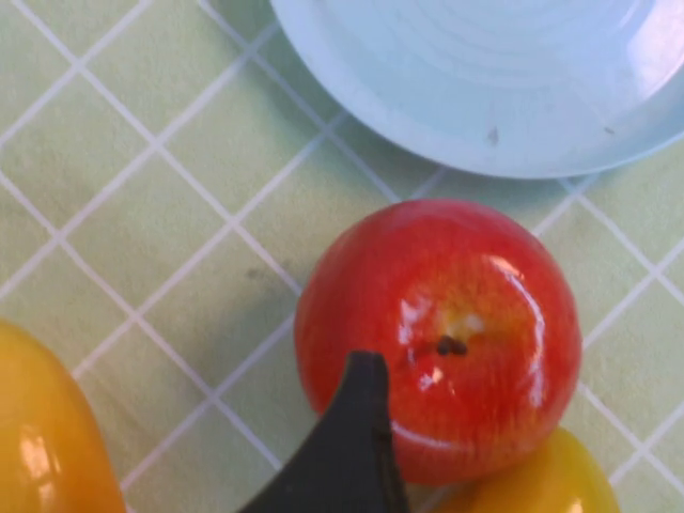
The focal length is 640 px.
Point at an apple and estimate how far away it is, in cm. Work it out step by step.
Pixel: (440, 285)
Opposite edges: (328, 249), (556, 425)
Size in pixels = sqrt((556 - 328)**2 + (425 - 249)**2) = 288 px
Physical size ~ 8.1 cm
Distance from the camera = focal length * physical size / size in pixels = 640 * 8.1 / 288 = 18.0 cm
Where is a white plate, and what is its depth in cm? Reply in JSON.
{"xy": [499, 88], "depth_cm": 23.0}
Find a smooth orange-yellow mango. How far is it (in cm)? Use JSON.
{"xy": [56, 469], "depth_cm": 18.7}
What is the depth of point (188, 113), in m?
0.23
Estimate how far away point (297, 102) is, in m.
0.23
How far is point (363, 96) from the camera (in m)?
0.23
